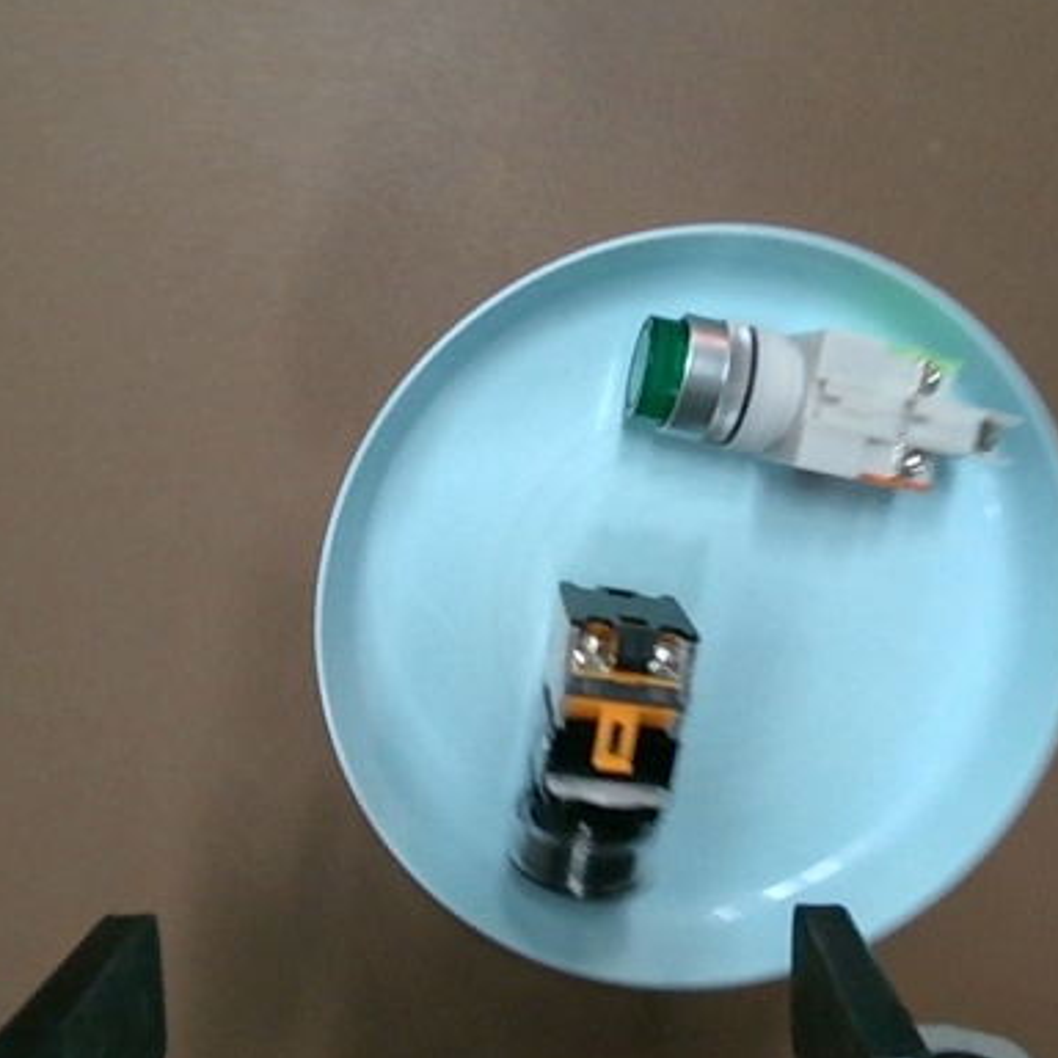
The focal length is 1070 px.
### From one position equally far from both, which of the component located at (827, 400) or the blue plate located at (894, 640) would only fit entirely in the frame at a wider zoom? Return JSON.
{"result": "the blue plate"}

### Suppose the image is mirrored across its horizontal midline. Is the component then right or left of centre? Return JSON.
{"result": "right"}

### Two boxes are each made to snugly fit one item, the blue plate located at (894, 640) or the component. Which box is made for the component, the bigger box or the smaller box? Return JSON.
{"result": "the smaller box"}

